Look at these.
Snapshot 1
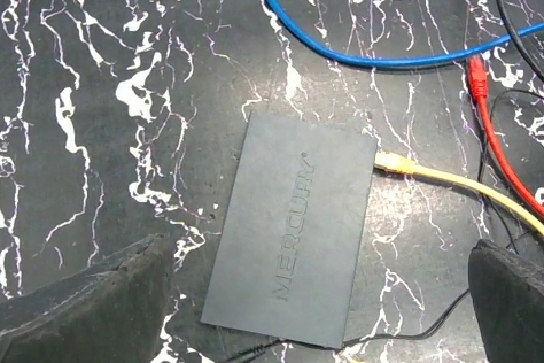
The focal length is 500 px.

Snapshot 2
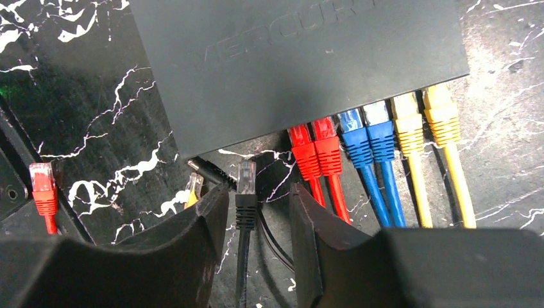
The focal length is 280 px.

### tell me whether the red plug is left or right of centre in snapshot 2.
Left.

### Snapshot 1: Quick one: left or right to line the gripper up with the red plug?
Right.

